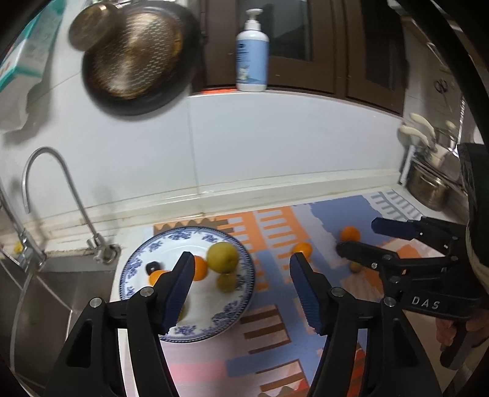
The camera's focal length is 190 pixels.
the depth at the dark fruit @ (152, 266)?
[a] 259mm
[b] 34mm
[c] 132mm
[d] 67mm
[a]
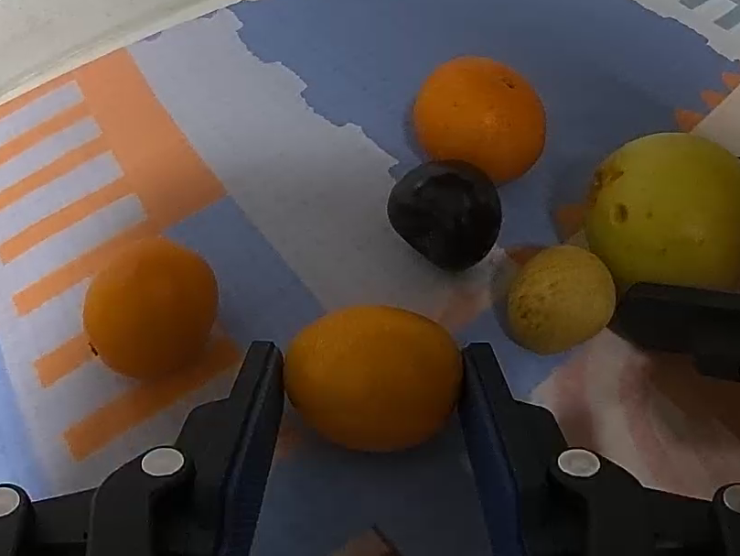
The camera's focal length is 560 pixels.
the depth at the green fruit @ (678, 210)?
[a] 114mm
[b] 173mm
[a]
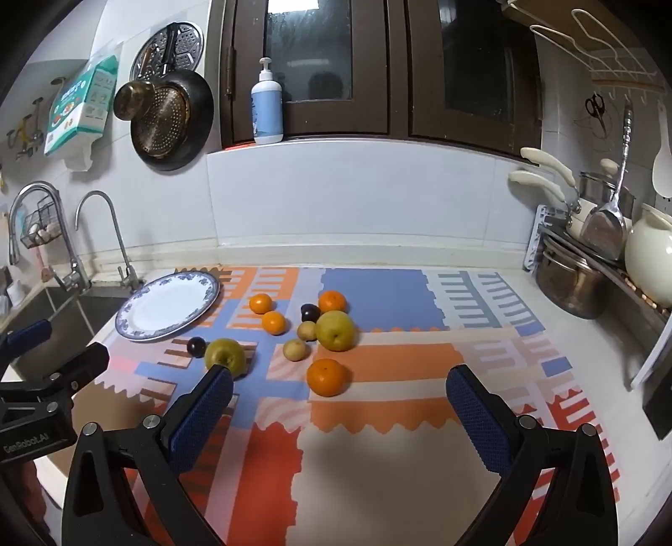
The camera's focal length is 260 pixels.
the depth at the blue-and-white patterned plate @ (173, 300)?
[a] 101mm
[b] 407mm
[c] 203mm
[b]
